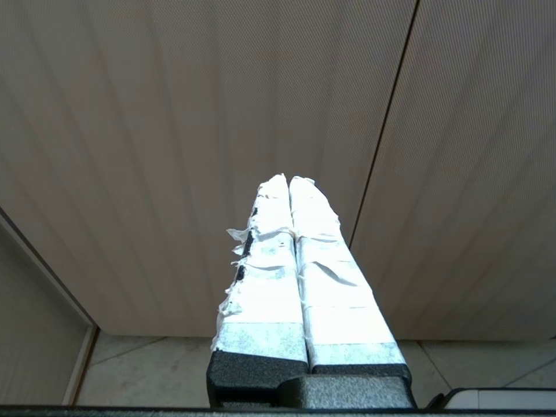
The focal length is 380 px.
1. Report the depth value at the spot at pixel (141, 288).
22.6 in.
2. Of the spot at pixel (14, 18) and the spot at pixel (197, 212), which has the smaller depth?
The spot at pixel (14, 18).
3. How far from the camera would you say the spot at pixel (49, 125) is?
13.3 in.
